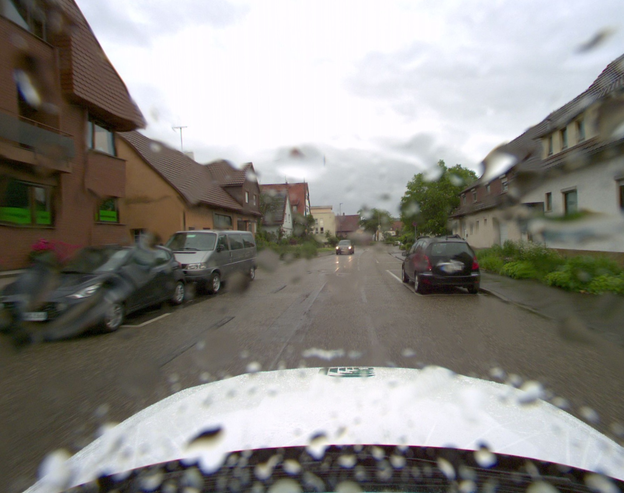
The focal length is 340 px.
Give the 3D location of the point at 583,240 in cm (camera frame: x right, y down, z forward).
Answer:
(999, -22, 1158)

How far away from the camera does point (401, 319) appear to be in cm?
638

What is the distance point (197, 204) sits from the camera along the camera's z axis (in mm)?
21975

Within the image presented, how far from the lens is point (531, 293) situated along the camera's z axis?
8.37m

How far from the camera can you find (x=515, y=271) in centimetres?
1125

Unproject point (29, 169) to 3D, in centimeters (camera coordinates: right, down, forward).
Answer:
(-857, -234, 1116)

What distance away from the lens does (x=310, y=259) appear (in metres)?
26.9

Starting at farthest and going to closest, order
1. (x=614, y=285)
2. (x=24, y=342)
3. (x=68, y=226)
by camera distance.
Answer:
1. (x=68, y=226)
2. (x=614, y=285)
3. (x=24, y=342)

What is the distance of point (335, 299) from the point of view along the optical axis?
8770mm

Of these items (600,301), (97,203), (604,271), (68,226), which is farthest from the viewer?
(97,203)

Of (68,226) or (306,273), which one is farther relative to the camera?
(306,273)

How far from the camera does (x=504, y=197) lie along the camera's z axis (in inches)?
739

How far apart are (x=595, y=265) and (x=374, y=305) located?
233 inches

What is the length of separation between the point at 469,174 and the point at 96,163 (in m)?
31.9

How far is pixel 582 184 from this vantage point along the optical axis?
11491 mm

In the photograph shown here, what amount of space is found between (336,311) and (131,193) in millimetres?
17353

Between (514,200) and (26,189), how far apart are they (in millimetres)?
20439

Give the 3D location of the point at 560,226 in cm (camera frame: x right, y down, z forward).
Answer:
(1023, -80, 1299)

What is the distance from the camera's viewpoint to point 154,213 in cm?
2000

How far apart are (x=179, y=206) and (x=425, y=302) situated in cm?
1552

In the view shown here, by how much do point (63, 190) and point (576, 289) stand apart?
16.0m

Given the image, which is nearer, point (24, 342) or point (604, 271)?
point (24, 342)

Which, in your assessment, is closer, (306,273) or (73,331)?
(73,331)
